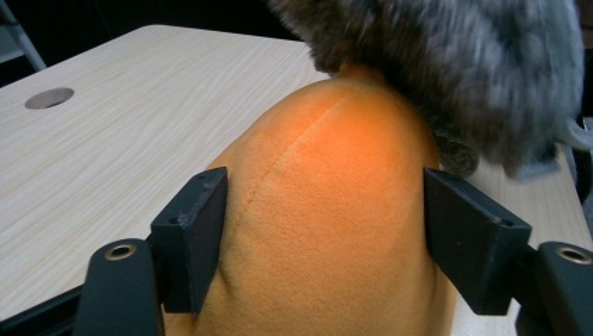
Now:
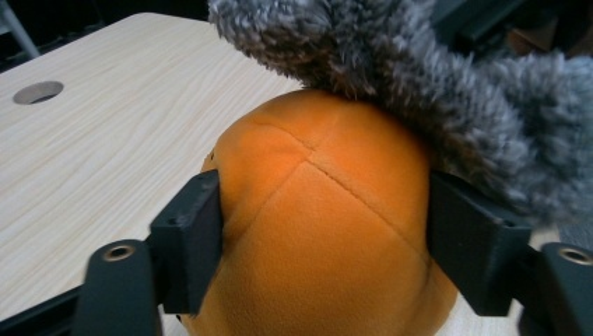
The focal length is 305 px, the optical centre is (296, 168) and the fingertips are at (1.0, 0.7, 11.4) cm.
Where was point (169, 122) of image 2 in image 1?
[178, 121]
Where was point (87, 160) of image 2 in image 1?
[96, 158]
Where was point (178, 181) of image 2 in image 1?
[186, 176]
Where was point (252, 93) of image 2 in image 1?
[261, 91]
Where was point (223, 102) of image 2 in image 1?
[231, 101]
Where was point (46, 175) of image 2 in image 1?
[55, 174]
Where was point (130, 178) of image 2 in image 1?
[139, 174]
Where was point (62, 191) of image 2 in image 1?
[70, 188]
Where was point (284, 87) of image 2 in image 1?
[293, 85]
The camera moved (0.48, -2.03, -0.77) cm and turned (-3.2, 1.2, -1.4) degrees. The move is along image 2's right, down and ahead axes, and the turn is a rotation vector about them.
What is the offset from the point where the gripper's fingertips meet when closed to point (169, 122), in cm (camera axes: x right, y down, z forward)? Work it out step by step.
Match in image 1: (178, 121)
Lens distortion: small
With the camera's turn undone = (178, 121) rotated by (3.2, -1.2, 1.4) degrees = (171, 100)
Parallax in y = 100 - 122 = -22 px
Pixels from centre = 100 - 168 = -68 px
Depth = (focal length * move down - pixels from centre * move ahead) / parallax = (305 * (-2.03) - (-68) * (-0.77)) / (-22) = (-619.15 - 52.36) / (-22) = -671.51 / (-22) = 30.5 cm
Right of the camera = (x - centre x) * depth / focal length = (169 - 296) * 30.5 / 305 = -12.7 cm
Down from the camera = (y - centre y) * depth / focal length = (122 - 168) * 30.5 / 305 = -4.6 cm
Offset = (right, down, depth) - fingertips = (-12.7, -4.6, 30.5) - (1.0, 0.7, 11.4) = (-13.7, -5.3, 19.1) cm
If I closed now, would that point be between the fingertips? no
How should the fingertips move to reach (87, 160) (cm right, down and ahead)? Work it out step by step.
Match in image 1: (96, 158)
Lens distortion: small
With the camera's turn undone = (96, 158) rotated by (3.2, -1.2, 1.4) degrees = (86, 136)
Parallax in y = 136 - 160 = -24 px
Pixels from centre = 136 - 168 = -32 px
Depth = (focal length * move down - pixels from centre * move ahead) / parallax = (305 * (-2.03) - (-32) * (-0.77)) / (-24) = (-619.15 - 24.64) / (-24) = -643.79 / (-24) = 26.8 cm
Right of the camera ~ -18.6 cm
Down from the camera ~ -0.7 cm
Offset = (right, down, depth) - fingertips = (-18.6, -0.7, 26.8) - (1.0, 0.7, 11.4) = (-19.6, -1.4, 15.4) cm
If I closed now, would that point be between the fingertips? no
